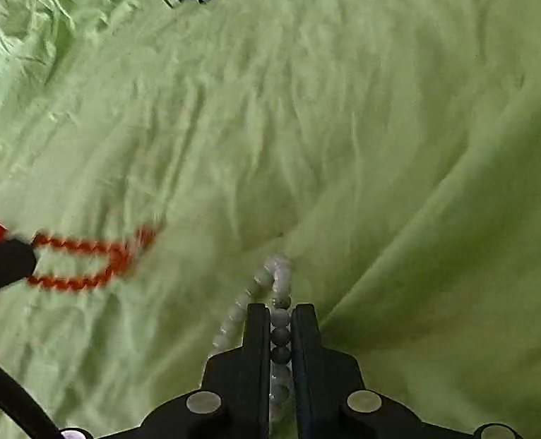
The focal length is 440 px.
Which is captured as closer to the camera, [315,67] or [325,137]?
[325,137]

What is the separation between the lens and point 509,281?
0.098 metres

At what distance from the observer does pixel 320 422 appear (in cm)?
7.6

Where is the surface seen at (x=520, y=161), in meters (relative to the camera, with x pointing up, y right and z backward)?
(0.016, 0.071, -0.107)

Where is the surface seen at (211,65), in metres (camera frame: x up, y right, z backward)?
(0.099, -0.038, -0.265)

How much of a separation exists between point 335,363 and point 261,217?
86 millimetres

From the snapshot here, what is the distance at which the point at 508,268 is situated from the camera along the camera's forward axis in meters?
0.100

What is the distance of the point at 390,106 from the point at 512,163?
0.191 feet

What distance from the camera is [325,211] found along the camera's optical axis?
15.2 cm

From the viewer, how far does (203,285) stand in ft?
0.559

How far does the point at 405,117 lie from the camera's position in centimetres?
14.8

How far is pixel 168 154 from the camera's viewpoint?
24.2 centimetres

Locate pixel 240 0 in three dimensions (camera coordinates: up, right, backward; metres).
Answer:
(0.164, -0.023, -0.295)

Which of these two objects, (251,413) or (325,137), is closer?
(251,413)

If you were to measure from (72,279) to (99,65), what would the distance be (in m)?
0.280

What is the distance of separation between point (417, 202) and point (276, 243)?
54mm

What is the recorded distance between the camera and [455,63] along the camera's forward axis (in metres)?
0.143

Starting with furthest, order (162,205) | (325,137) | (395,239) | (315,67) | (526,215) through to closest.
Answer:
(162,205) > (315,67) > (325,137) > (395,239) > (526,215)

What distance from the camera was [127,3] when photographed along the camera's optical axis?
1.488 ft

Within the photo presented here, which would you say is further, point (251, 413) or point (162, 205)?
point (162, 205)

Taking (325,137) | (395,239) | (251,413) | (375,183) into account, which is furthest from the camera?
(325,137)

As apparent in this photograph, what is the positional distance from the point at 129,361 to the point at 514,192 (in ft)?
0.531

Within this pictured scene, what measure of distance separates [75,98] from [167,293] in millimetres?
334
